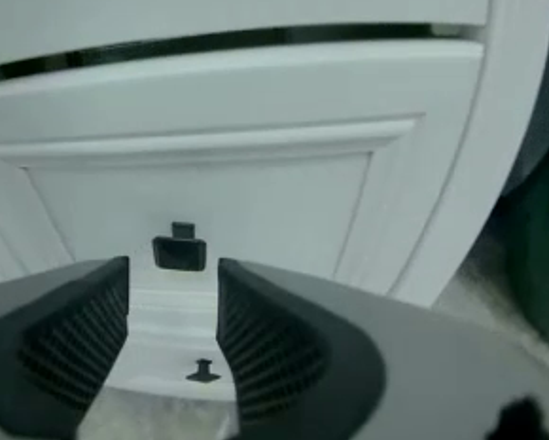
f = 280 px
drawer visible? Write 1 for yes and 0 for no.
1
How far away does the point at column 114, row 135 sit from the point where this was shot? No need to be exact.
11 cm.
